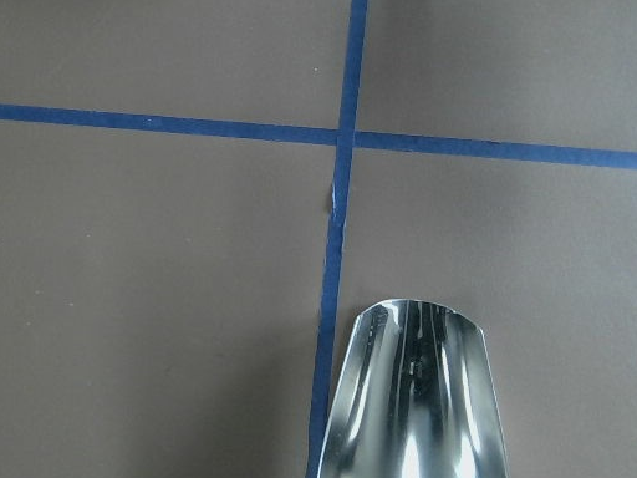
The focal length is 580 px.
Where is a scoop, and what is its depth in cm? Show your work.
Pixel: (412, 471)
Edge pixels: (329, 422), (499, 422)
Apparent size = 499 − 329 = 170 px
True size ≈ 9.3 cm
Distance = focal length × true size ÷ apparent size = 580 × 9.3 ÷ 170 = 31.7 cm
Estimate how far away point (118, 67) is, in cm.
36.9
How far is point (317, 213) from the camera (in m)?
0.351
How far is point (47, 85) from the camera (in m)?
0.371
